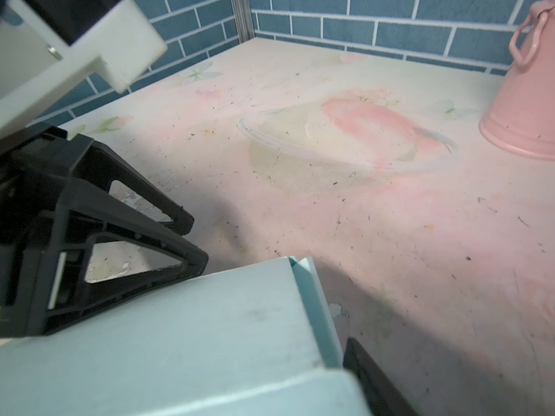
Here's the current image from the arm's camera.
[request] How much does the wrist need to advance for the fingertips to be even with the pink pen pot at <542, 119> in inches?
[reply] 6.2in
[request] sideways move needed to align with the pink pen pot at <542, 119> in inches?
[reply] right: 9.4in
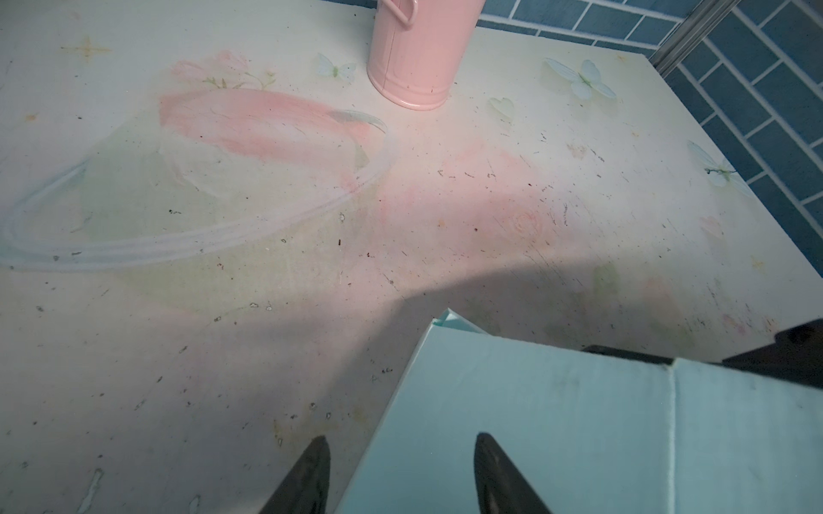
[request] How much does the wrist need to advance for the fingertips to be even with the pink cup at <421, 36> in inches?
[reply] 9.8in
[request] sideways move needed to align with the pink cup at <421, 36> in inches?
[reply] right: 0.9in
